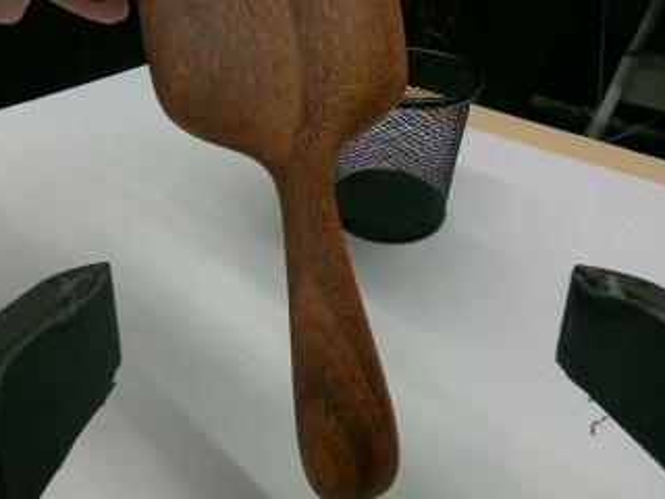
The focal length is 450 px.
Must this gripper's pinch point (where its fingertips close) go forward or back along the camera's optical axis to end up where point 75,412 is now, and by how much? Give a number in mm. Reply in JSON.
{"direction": "back", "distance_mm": 45}

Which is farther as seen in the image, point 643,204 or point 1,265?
point 643,204

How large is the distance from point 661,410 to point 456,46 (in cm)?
188.8

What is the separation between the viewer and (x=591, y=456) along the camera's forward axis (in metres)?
0.20

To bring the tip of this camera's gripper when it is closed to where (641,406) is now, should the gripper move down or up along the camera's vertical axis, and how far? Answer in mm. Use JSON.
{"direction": "down", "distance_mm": 19}

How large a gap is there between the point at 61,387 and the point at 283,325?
181 mm

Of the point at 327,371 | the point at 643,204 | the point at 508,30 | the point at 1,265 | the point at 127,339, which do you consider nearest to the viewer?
the point at 327,371

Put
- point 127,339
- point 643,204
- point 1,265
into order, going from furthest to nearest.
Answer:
point 643,204, point 1,265, point 127,339

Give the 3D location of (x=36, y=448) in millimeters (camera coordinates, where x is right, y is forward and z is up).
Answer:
(-41, 59, -27)

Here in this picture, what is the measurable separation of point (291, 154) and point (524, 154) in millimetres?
315

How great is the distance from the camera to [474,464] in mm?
193

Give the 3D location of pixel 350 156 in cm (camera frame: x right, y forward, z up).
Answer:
(1.0, 27.5, 5.6)

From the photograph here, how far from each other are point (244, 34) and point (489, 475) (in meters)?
0.19

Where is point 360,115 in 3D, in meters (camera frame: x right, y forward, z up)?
(0.008, 0.141, 0.042)

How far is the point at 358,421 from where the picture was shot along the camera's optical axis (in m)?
0.13

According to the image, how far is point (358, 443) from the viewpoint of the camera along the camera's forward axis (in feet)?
0.42

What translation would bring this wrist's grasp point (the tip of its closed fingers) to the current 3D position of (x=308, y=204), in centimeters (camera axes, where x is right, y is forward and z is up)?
(-0.7, 2.1, 2.0)

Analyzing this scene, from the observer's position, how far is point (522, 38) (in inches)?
60.29

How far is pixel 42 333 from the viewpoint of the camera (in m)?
0.06

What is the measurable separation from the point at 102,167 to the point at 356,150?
0.22 metres

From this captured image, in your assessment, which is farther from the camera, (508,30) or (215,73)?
(508,30)

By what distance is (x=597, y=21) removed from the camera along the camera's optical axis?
1552mm

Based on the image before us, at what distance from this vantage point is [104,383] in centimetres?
7.6

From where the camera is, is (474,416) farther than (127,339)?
No

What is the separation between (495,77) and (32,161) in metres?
1.63

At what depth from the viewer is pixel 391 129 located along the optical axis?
24.9 centimetres

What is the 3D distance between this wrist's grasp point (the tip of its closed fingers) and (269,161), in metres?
0.04
